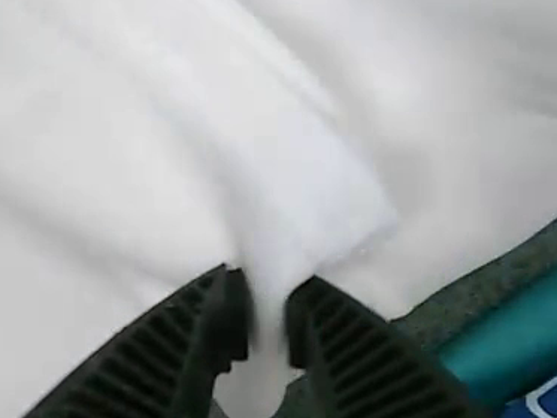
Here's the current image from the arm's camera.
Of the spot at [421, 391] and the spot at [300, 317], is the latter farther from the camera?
yes
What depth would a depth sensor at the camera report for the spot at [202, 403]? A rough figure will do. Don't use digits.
eleven centimetres
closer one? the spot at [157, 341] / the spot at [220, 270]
the spot at [157, 341]
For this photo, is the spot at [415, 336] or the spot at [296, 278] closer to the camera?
the spot at [296, 278]
